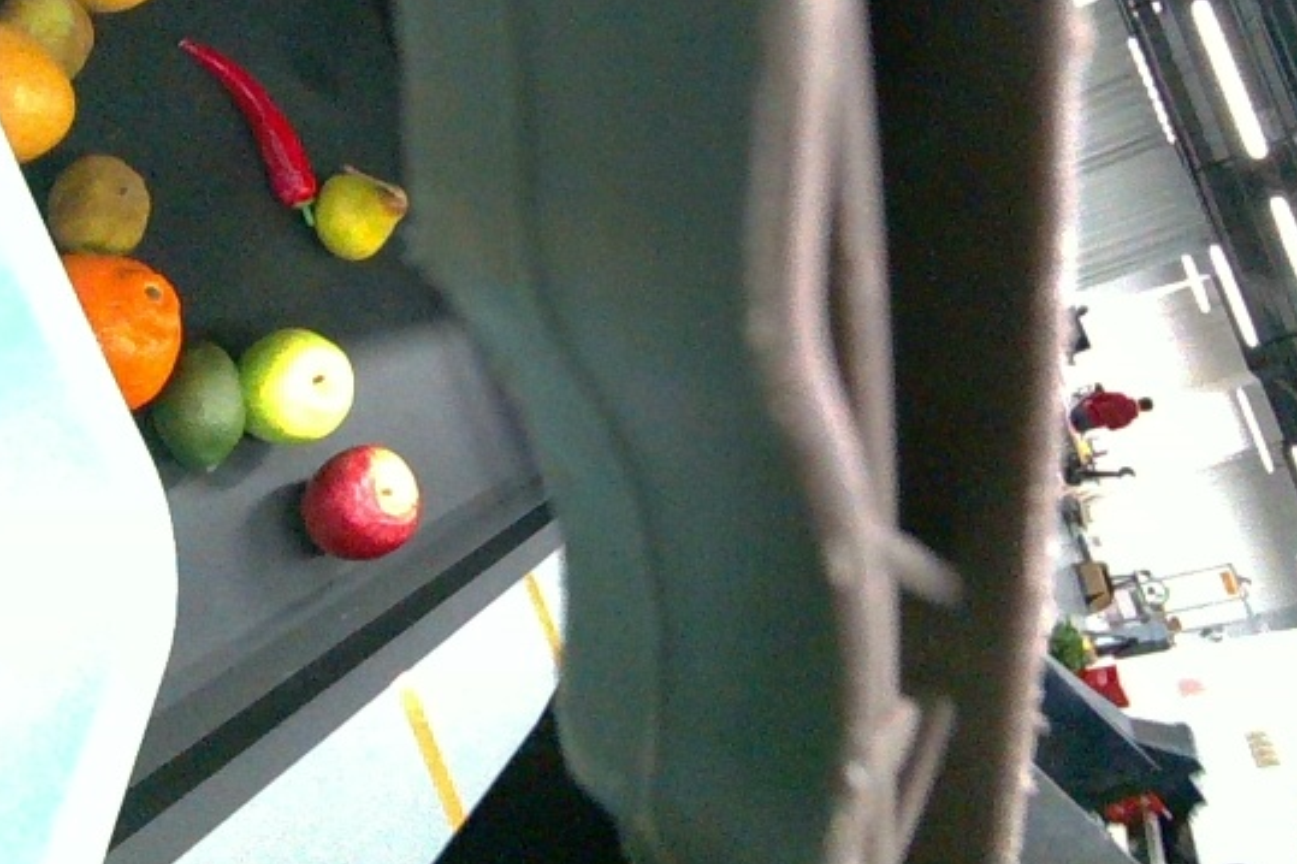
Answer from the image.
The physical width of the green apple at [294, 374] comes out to 7.1 cm.
